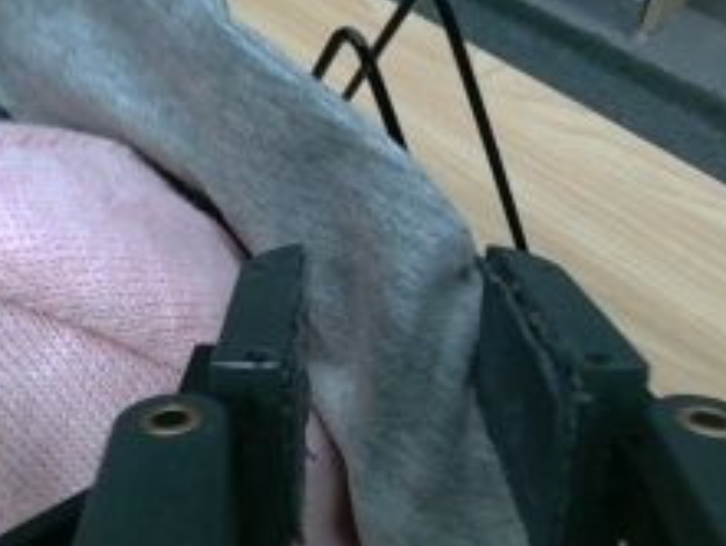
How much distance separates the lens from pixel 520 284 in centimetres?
9.4

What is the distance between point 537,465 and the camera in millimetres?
82

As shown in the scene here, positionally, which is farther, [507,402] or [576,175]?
[576,175]

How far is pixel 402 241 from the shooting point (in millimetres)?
98

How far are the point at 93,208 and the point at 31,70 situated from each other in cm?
5.9

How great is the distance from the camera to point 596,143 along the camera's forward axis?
1.275 feet

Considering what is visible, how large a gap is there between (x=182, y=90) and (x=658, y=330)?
0.851 feet

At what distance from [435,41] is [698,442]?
40.8 cm

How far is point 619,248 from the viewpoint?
13.68 inches

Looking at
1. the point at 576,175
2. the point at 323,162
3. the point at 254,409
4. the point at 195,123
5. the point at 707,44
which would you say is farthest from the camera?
the point at 707,44

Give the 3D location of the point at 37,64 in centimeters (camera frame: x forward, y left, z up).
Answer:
(14.5, 6.8, 4.4)

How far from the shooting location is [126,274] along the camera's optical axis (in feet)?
0.347

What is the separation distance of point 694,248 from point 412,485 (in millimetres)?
289

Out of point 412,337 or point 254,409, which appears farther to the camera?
point 412,337

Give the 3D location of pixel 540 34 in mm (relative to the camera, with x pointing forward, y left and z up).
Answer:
(1376, -339, 458)

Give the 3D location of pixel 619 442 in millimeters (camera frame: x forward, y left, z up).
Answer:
(76, -27, -18)

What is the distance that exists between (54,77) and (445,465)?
10.9 cm

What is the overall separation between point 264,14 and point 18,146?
37.7cm

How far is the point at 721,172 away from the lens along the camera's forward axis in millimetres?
1159

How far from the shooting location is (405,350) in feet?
0.331

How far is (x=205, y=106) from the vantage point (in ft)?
0.370

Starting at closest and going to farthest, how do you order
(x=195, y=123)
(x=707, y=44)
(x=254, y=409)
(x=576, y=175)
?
(x=254, y=409) < (x=195, y=123) < (x=576, y=175) < (x=707, y=44)

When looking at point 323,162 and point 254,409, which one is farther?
point 323,162
